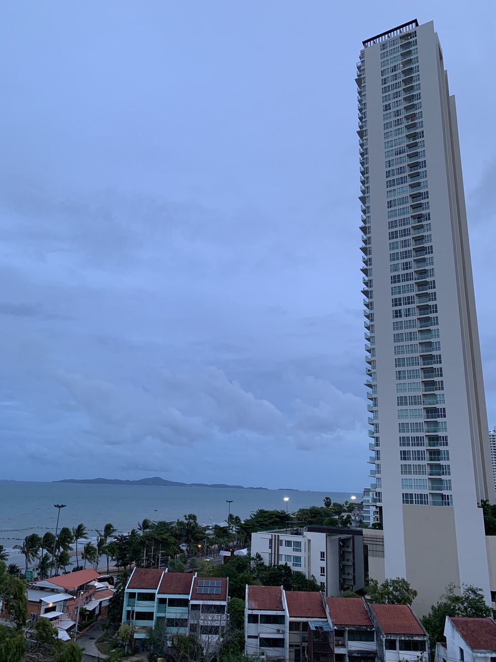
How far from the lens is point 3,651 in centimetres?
2605

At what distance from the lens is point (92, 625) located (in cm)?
4938

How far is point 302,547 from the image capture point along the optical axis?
197 feet

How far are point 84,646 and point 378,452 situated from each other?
3903cm

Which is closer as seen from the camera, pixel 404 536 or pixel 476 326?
pixel 404 536

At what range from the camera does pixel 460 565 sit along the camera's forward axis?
52.3 meters

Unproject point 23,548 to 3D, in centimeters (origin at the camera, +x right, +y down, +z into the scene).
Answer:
(-2941, 2853, 6350)

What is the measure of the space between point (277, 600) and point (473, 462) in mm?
29419

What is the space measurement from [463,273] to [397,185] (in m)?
16.3

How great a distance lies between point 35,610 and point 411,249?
60530 millimetres

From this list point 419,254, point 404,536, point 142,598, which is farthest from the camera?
point 419,254

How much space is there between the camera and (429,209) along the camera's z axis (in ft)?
218

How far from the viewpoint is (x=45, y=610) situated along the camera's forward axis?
46.1 m

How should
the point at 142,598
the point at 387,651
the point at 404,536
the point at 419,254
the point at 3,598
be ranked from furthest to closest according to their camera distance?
1. the point at 419,254
2. the point at 404,536
3. the point at 142,598
4. the point at 387,651
5. the point at 3,598

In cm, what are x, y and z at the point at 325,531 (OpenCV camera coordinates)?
(1032, 2675, 6475)

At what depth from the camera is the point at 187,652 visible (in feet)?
126

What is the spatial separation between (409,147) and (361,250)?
15.9 m

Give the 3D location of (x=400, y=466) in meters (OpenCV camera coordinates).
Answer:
(18.85, 16.75, 59.84)

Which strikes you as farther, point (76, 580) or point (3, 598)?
point (76, 580)

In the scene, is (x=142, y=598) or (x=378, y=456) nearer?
(x=142, y=598)

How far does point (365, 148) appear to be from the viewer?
75.4m

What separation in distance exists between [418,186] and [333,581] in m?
53.6

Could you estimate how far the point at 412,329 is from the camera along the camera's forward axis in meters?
63.7
